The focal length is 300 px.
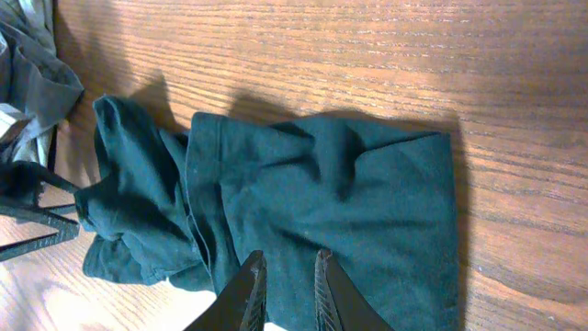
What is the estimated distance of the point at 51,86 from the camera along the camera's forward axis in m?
0.339

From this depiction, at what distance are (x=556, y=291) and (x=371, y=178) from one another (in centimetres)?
11.7

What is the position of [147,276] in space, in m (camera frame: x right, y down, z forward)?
(-0.132, 0.103, 0.271)

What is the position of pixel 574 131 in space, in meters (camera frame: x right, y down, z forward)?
(0.154, -0.017, 0.161)

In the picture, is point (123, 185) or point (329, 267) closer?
point (329, 267)

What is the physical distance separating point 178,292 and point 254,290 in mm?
262

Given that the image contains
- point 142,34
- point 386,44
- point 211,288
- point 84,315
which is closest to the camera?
point 386,44

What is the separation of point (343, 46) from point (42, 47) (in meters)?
0.371

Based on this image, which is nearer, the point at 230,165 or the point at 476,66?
the point at 476,66

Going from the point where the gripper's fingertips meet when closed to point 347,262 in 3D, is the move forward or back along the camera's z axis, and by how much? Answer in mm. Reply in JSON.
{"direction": "forward", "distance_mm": 107}

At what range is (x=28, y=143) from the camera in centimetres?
37.4

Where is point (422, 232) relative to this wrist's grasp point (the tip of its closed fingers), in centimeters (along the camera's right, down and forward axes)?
(8.2, 0.8, 9.0)

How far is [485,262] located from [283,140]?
0.152 meters

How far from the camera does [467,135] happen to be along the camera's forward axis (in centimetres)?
18.4

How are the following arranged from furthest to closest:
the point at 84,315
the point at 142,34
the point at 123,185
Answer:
the point at 84,315 → the point at 142,34 → the point at 123,185

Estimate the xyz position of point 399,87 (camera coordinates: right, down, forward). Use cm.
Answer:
(7.3, -5.2, 20.2)

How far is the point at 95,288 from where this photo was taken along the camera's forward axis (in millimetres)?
351

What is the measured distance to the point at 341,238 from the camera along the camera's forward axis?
8.00 inches

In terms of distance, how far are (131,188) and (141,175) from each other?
0.074 feet

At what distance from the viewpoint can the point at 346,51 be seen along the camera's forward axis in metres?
0.218

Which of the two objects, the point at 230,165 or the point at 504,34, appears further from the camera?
the point at 230,165

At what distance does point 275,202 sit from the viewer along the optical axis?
8.79 inches

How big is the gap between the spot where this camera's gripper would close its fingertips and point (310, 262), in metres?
0.122

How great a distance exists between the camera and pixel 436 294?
0.179 m

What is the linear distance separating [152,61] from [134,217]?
6.40 inches

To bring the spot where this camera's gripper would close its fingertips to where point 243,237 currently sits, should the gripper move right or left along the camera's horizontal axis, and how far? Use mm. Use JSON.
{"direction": "left", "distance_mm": 37}

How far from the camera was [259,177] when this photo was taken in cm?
22.8
